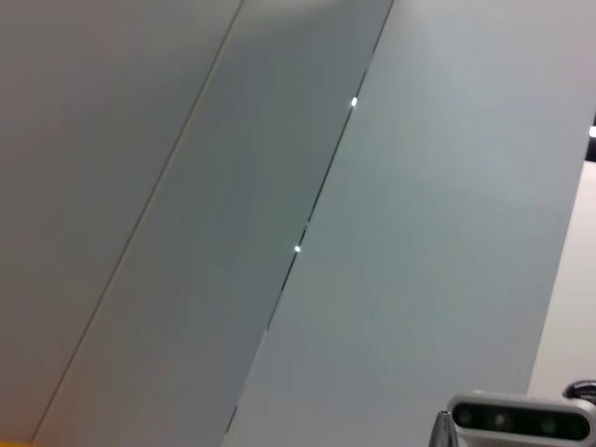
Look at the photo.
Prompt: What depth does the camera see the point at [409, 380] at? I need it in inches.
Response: 33.7 in

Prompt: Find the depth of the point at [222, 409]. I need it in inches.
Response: 34.6 in

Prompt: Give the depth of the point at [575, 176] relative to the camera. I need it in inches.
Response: 35.3 in

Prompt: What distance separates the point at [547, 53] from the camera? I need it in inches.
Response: 38.8 in

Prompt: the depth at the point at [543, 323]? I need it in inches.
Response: 32.9 in

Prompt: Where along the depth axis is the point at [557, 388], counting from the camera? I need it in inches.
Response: 98.6 in

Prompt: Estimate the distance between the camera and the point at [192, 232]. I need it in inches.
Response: 27.0 in

